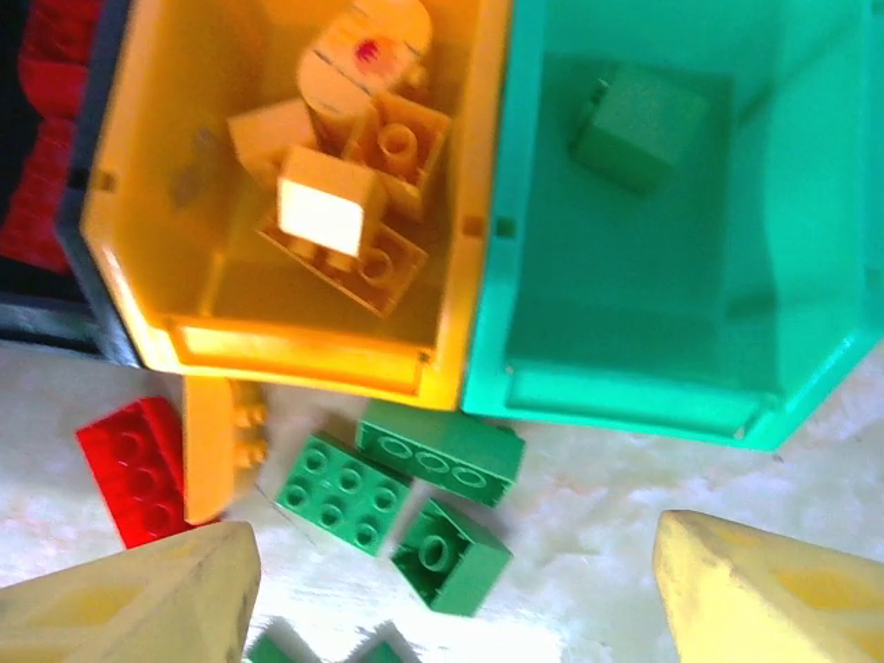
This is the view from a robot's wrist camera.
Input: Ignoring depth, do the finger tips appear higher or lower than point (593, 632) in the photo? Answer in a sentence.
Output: In the photo, the finger tips appear higher than point (593, 632).
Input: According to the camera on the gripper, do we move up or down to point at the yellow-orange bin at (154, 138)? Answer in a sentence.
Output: That's a move up.
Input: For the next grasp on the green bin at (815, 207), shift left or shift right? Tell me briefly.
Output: The green bin at (815, 207)? right.
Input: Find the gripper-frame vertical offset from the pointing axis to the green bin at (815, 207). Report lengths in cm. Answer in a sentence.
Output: Nudge it 3.5 cm up.
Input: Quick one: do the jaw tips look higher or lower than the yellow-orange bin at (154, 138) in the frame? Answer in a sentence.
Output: The jaw tips are lower in the frame.
